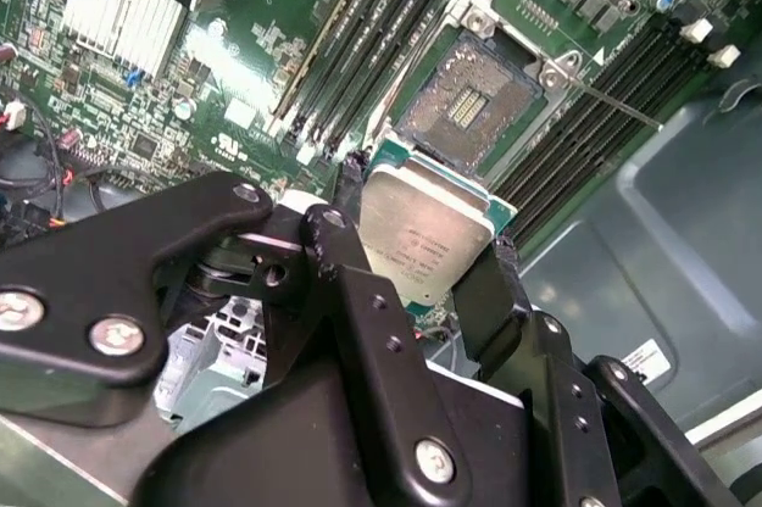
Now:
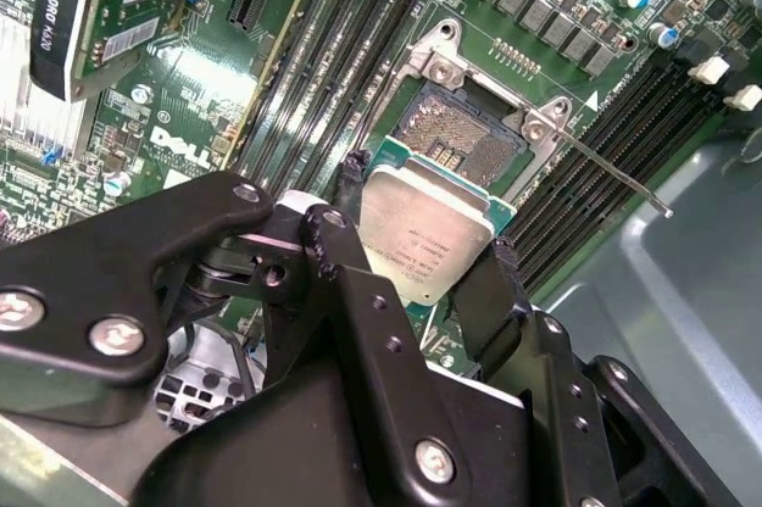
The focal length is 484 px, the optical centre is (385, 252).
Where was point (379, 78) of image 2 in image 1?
[423, 26]
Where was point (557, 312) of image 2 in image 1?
[558, 247]
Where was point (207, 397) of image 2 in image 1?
[237, 323]
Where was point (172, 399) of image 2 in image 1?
[206, 321]
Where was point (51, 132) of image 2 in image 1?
[136, 57]
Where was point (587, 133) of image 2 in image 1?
[593, 84]
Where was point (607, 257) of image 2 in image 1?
[605, 197]
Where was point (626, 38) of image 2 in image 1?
[630, 2]
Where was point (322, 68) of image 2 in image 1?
[376, 14]
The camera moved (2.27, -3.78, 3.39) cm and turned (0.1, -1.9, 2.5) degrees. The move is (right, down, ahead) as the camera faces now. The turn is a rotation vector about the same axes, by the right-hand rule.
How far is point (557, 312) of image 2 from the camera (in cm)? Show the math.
Match in image 1: (558, 247)
Lens distortion: small
Corrected for the turn = (558, 247) rotated by (-0.1, 1.9, -2.5) degrees = (576, 240)
Disparity in y = 240 − 312 = -72 px
Pixels from centre = 240 − 252 = -12 px
Depth = (focal length × move down − pixels from centre × move ahead) / disparity = (484 × (-3.78) − (-12) × 3.39) / (-72) = (-1829.52 − (-40.68)) / (-72) = -1788.84 / (-72) = 24.8 cm
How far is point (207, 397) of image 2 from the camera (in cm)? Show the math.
Match in image 1: (237, 323)
Lens distortion: small
Corrected for the turn = (237, 323) rotated by (-0.1, 1.9, -2.5) degrees = (258, 329)
Disparity in y = 329 − 397 = -68 px
Pixels from centre = 329 − 252 = 77 px
Depth = (focal length × move down − pixels from centre × move ahead) / disparity = (484 × (-3.78) − 77 × 3.39) / (-68) = (-1829.52 − 261.03) / (-68) = -2090.55 / (-68) = 30.7 cm
